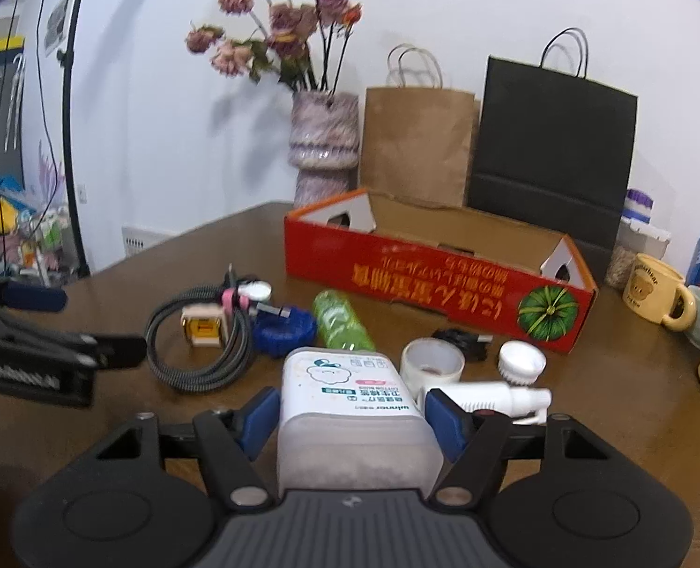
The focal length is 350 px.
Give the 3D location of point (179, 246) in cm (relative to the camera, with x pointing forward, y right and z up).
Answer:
(49.8, -26.7, 6.2)

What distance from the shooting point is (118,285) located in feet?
1.220

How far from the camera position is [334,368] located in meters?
0.146

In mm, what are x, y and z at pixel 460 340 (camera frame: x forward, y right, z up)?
(281, 94, -47)

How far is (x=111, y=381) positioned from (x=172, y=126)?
0.924m

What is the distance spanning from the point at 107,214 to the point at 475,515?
1.573m

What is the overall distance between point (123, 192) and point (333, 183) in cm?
94.7

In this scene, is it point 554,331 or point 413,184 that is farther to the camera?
point 413,184

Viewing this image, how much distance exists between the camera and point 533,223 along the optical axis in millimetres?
497

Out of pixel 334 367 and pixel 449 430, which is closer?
pixel 449 430

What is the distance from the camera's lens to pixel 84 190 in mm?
1216

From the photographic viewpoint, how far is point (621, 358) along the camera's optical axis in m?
0.290

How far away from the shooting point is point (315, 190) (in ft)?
2.108

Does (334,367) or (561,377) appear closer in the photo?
(334,367)

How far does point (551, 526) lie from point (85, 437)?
259 millimetres

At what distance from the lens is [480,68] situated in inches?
20.76

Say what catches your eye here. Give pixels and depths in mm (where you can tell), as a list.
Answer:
- red cardboard box [399, 274]: 346 mm
- white spray bottle [493, 396]: 204 mm
- white cap [521, 356]: 263 mm
- white cup [432, 363]
- yellow mug [657, 293]
- white plastic cotton-swab box [348, 396]: 123 mm

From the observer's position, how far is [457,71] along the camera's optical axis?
1.798ft
